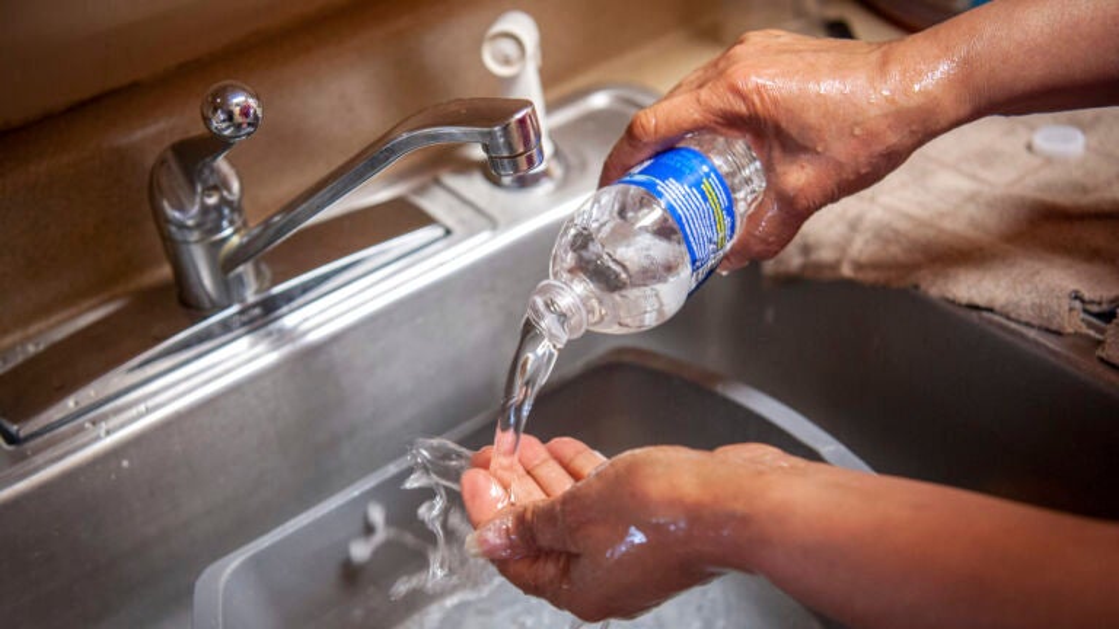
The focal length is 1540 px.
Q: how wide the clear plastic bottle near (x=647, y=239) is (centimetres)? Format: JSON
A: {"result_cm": 7.1}
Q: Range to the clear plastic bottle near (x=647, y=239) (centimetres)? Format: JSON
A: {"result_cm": 82.5}
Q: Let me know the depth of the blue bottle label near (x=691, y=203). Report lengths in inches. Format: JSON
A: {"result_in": 30.7}
